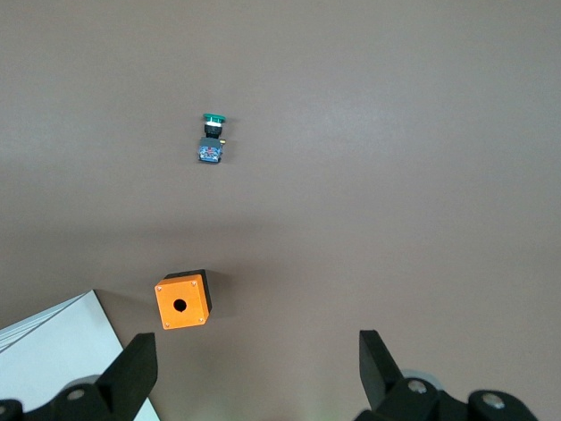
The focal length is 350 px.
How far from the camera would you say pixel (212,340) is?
25.5 in
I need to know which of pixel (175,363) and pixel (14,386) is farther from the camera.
Pixel (175,363)
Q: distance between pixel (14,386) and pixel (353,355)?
20.4 in
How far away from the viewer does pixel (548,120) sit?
23.2 in
